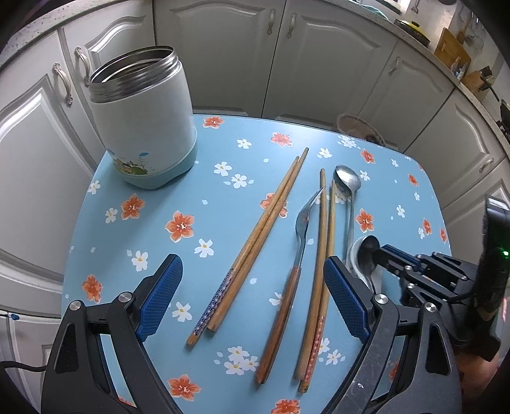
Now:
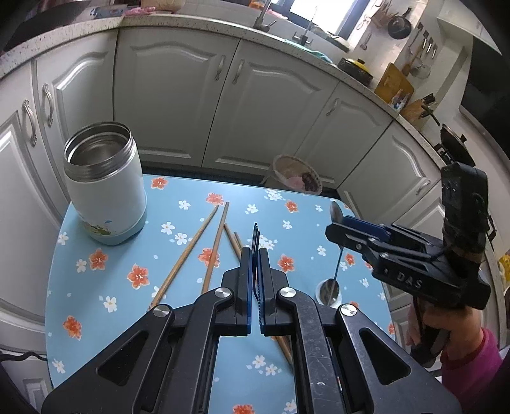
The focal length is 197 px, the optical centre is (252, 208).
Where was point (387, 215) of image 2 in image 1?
[450, 190]
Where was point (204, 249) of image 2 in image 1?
[269, 195]
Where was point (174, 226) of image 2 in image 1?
[231, 167]
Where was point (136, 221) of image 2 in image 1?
[182, 158]
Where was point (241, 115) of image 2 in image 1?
[300, 70]
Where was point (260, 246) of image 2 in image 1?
[337, 196]
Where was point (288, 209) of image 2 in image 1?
[364, 159]
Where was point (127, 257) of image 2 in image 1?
[169, 203]
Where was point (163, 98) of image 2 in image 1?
[213, 55]
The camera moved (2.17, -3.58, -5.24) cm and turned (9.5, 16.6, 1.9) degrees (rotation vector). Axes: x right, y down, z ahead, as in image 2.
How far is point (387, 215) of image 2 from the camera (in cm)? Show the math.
Same point in image 1: (450, 190)
Lens distortion: too large to triangulate
Estimated depth ≈ 91.0 cm
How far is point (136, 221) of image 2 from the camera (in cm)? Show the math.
Same point in image 1: (182, 158)
Lens distortion: too large to triangulate
Estimated depth ≈ 22.0 cm
